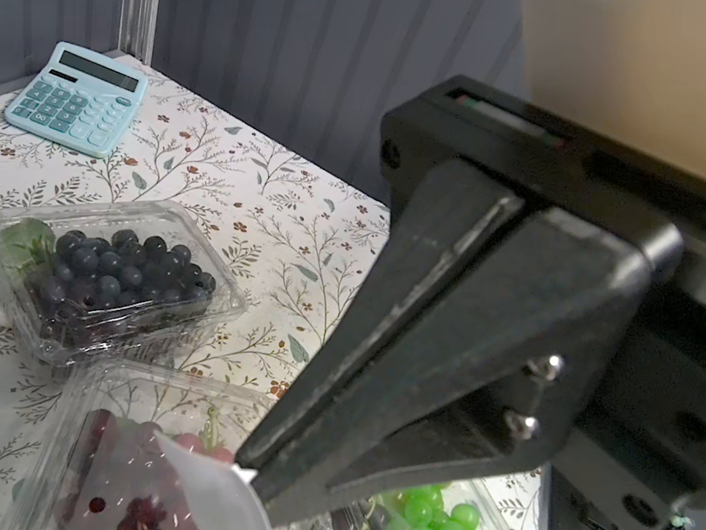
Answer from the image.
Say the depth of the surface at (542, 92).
5 inches

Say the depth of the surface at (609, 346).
4 inches

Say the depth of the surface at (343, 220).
26 inches

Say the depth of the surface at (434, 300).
4 inches

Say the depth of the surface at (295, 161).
28 inches

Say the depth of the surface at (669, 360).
4 inches

